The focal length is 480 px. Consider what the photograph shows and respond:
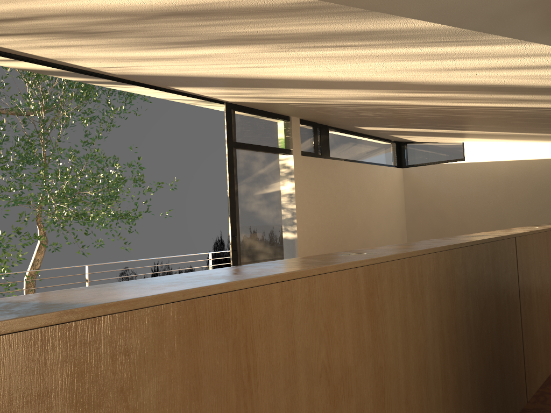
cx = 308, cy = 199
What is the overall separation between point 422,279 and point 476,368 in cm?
68

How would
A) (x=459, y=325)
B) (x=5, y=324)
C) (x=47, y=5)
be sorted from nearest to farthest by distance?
(x=5, y=324) < (x=459, y=325) < (x=47, y=5)

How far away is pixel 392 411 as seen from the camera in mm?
1555

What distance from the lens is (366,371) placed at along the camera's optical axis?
4.76 ft

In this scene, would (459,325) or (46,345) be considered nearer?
(46,345)

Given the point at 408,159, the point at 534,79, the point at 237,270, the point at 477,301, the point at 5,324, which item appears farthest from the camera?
the point at 408,159

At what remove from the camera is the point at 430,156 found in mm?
8156

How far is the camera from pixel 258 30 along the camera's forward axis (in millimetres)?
2557

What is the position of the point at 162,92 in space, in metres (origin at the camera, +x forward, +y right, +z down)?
(4.99, -1.53, -1.12)

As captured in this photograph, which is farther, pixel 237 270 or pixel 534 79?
pixel 534 79

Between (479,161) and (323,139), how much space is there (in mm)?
2661

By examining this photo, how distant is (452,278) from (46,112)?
8.10 metres

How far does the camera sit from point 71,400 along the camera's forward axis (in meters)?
0.77

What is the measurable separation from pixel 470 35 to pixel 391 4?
53cm

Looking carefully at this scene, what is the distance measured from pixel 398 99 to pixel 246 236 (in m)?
2.28

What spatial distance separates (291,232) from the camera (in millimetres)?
5994

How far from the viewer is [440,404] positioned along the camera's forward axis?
6.04ft

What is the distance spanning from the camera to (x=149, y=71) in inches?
154

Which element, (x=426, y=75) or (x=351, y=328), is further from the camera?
(x=426, y=75)

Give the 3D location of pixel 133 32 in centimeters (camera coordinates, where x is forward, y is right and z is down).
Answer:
(278, -103, -98)

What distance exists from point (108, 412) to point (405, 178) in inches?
309

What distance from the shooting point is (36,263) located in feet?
30.3

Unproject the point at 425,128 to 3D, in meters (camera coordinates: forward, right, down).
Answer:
(6.28, 1.55, -0.94)
